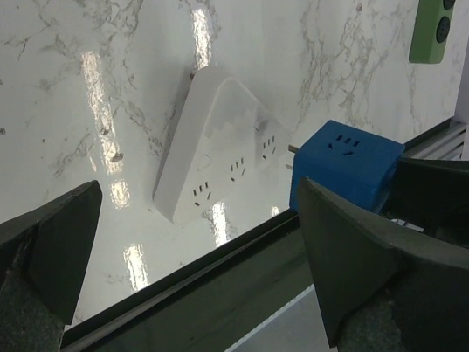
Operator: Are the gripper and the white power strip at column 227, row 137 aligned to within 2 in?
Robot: Nope
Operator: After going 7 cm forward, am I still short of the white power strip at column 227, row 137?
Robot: Yep
